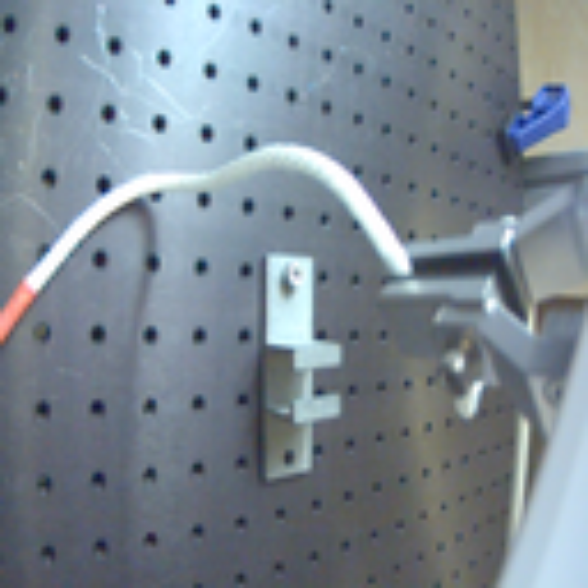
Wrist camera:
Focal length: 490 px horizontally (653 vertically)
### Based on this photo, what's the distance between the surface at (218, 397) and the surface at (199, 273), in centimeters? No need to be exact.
5 centimeters

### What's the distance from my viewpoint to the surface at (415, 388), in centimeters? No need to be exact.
32 centimeters

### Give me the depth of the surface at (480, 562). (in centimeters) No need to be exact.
38 centimeters

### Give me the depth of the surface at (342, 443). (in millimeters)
277 millimeters

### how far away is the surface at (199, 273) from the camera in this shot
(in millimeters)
233 millimeters

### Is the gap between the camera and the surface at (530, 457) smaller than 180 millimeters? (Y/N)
N

